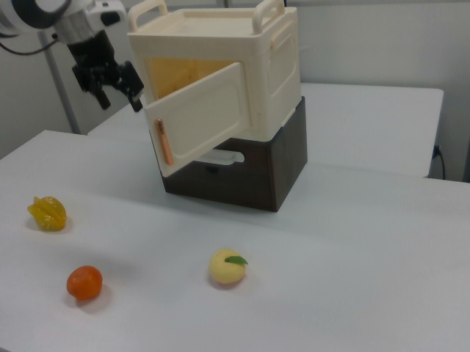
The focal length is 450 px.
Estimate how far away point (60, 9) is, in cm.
71.1
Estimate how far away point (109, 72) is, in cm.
85.7
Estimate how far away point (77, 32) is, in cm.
78.3
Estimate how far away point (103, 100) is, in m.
0.95
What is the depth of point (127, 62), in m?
0.84
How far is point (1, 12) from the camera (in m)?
0.67
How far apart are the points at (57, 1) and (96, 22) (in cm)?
9.4
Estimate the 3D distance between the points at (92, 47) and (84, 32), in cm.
3.2
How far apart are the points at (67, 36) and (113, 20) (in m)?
0.08
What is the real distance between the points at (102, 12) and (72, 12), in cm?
5.1
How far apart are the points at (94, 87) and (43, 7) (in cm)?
23.5
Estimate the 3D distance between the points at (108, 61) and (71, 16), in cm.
10.3
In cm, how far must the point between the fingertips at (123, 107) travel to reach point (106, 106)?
4.4
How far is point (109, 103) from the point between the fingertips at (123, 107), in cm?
4.5
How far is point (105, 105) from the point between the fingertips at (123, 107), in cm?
4.5
